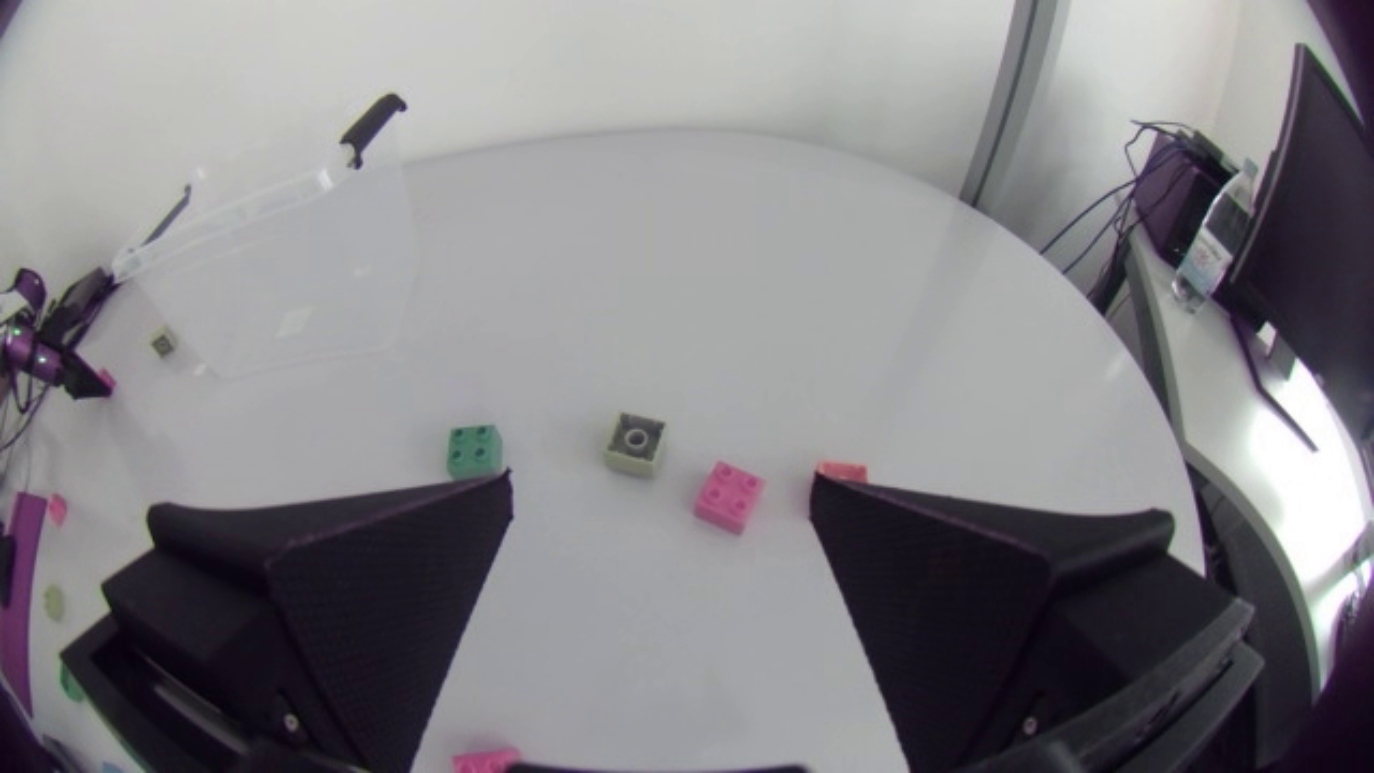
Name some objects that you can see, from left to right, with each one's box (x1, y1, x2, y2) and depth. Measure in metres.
green toy brick: [447, 425, 505, 481], 0.283 m
green toy brick: [603, 412, 666, 477], 0.289 m
pink toy brick: [693, 462, 764, 535], 0.269 m

